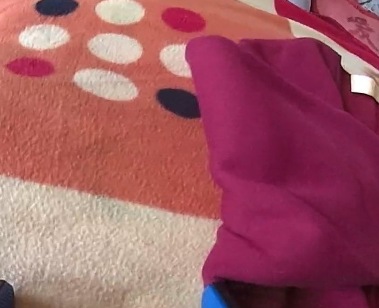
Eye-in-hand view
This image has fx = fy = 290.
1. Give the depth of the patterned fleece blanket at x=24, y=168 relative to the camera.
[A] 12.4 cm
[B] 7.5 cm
A
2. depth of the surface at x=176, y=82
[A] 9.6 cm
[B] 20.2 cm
B
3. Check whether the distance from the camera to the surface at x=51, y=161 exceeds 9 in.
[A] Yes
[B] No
B
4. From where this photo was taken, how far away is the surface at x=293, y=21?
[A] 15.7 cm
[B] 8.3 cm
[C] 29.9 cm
C
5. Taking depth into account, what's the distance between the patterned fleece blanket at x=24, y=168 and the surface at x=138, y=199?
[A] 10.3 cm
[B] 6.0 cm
B
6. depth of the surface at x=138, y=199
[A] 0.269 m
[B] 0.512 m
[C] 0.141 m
C
